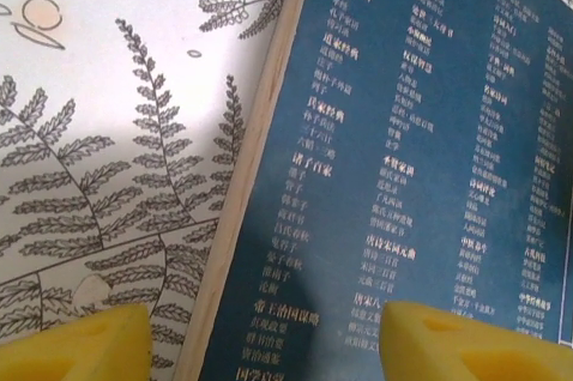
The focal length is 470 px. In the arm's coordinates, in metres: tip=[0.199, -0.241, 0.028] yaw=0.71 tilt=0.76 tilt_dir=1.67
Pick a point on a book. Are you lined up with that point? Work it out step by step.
Book: at (409, 140)
Spot straight below the gripper: (256, 320)
Error right in the picture ≈ 0.045 m
Error up in the picture ≈ 0.040 m
Picture right, in the arm's axes = (cos(yaw), sin(yaw)) = (cos(0.71), sin(0.71)) = (0.758, 0.652)
Picture up, in the arm's axes = (-sin(yaw), cos(yaw)) = (-0.652, 0.758)
Move = error right * picture right + error up * picture up = 0.045 * (0.758, 0.652) + 0.040 * (-0.652, 0.758) = (0.008, 0.060) m
New position = tip + move = (0.199, -0.241) + (0.008, 0.060) = (0.207, -0.181) m
Distance to move = sqrt(0.008^2 + 0.060^2) = 0.061 m
Lined up (within 0.02 m)? 0.061 >= 0.02, so no
